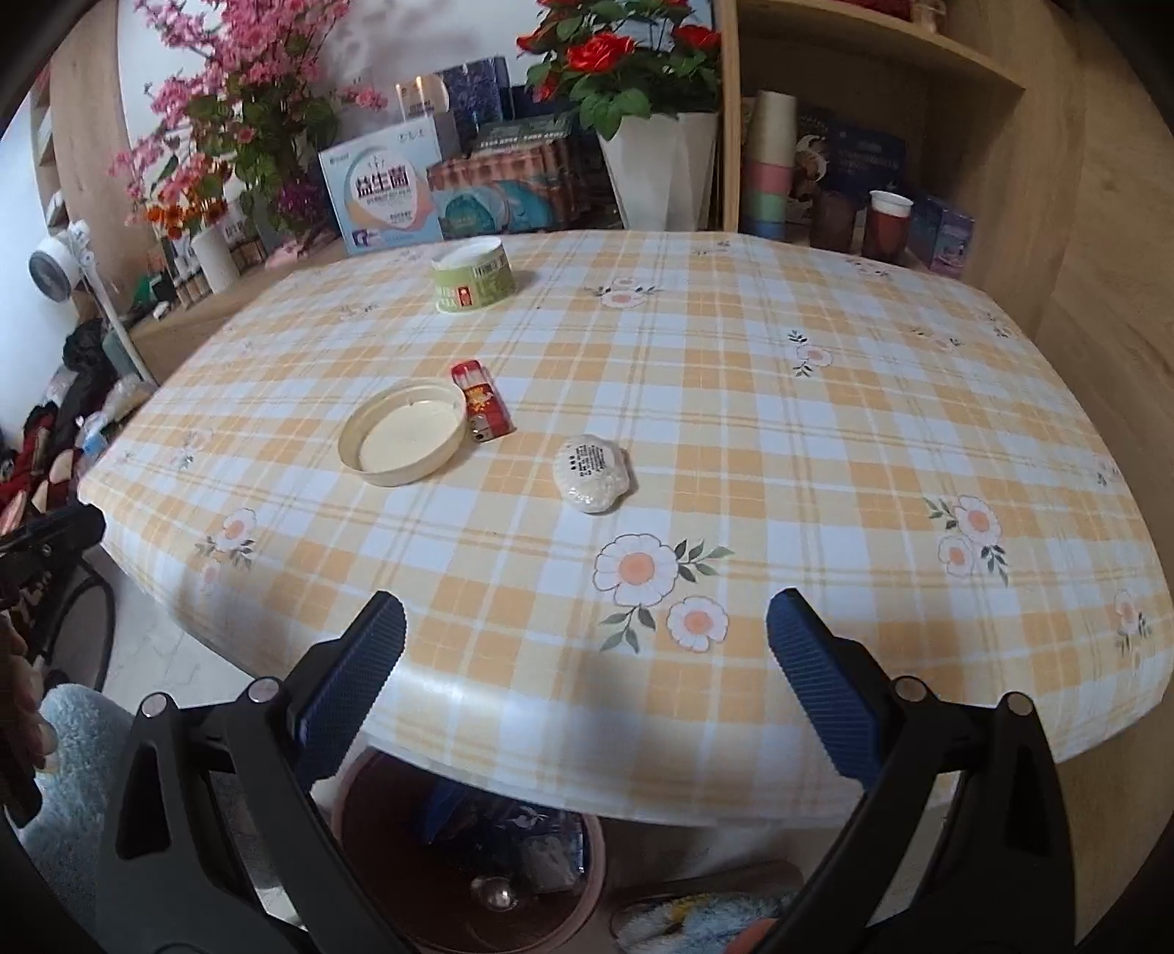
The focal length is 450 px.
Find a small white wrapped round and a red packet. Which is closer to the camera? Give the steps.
Small white wrapped round: at (592, 472), depth ~ 23.3 cm
Red packet: at (480, 399), depth ~ 28.9 cm
Depths: 23.3 < 28.9
Closer: small white wrapped round
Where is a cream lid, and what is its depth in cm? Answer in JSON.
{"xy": [403, 434], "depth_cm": 29.0}
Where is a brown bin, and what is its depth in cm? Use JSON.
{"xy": [374, 814], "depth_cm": 33.6}
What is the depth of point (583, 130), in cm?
59.9
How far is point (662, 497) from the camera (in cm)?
23.6
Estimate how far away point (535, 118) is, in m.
0.60
